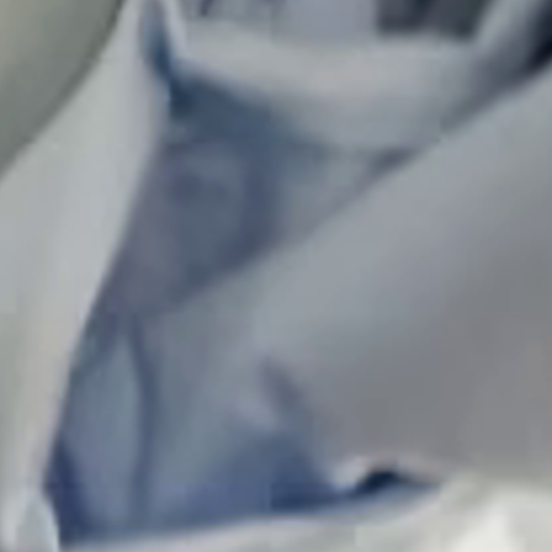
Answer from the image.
camera range to the spot at pixel column 92, row 82 = 19 cm
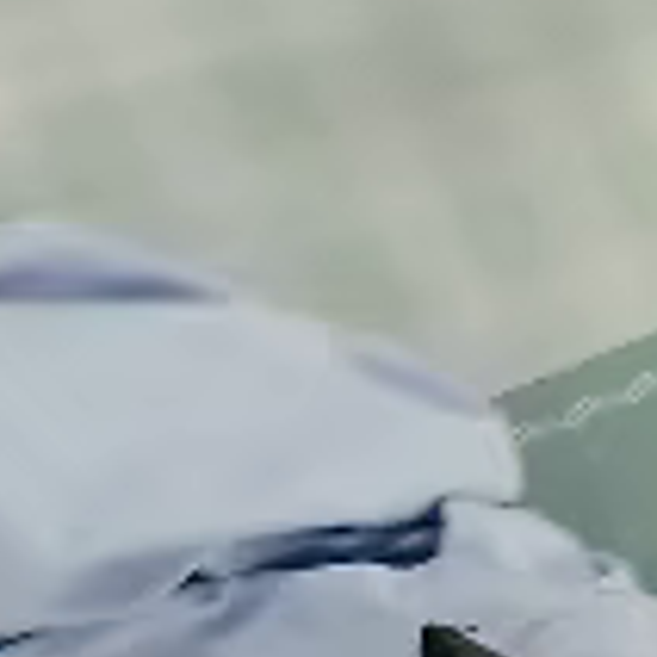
camera range to the spot at pixel column 337, row 151 = 57 cm
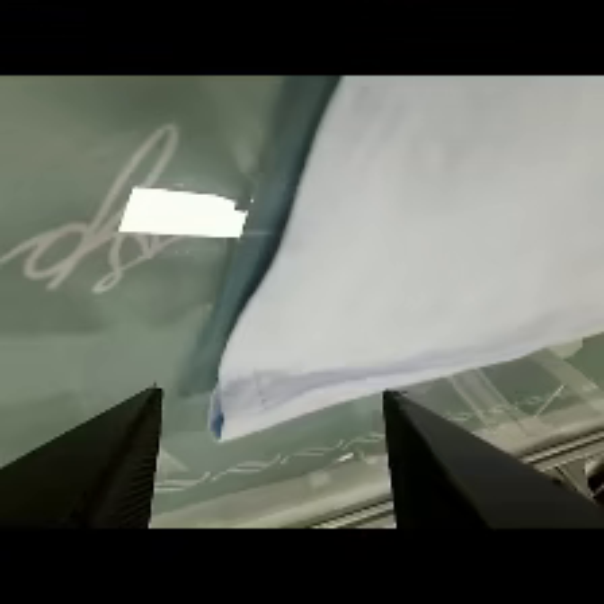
camera range to the spot at pixel column 357, row 93 = 16 cm
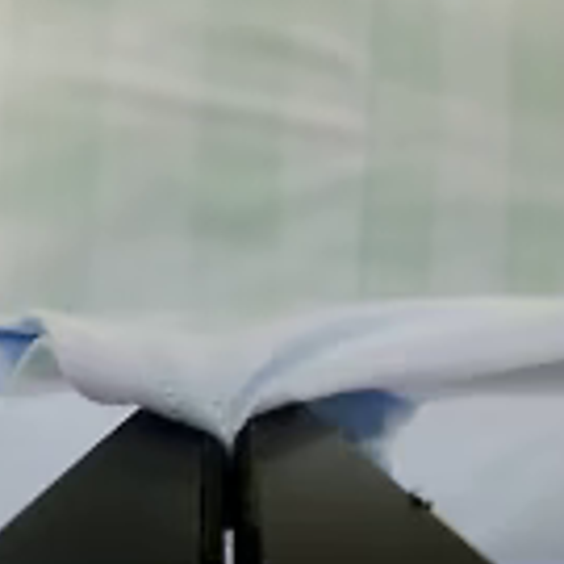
camera range to the spot at pixel column 373, row 298 = 42 cm
